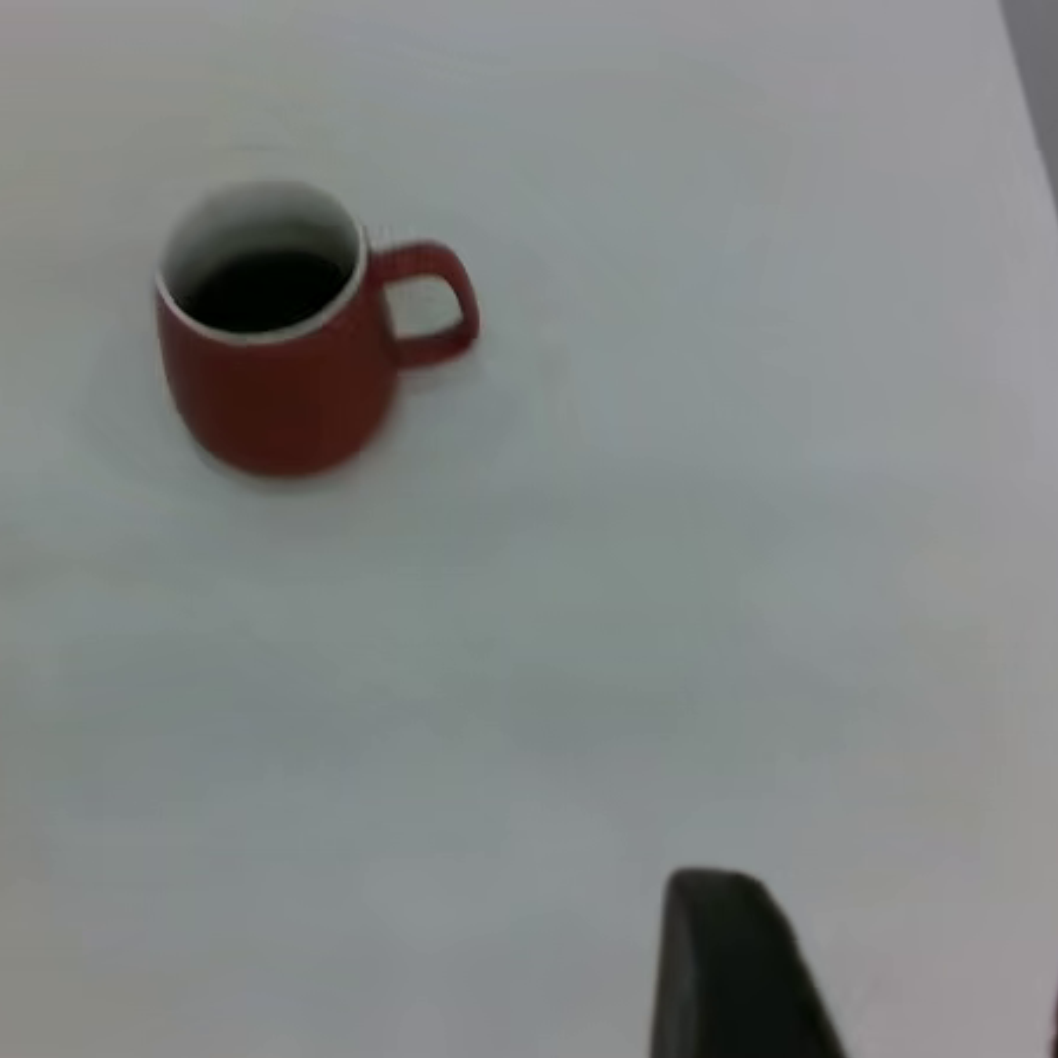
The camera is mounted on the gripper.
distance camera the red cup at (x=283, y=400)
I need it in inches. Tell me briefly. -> The depth of the red cup at (x=283, y=400) is 21.2 in.
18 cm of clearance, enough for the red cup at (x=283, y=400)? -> yes
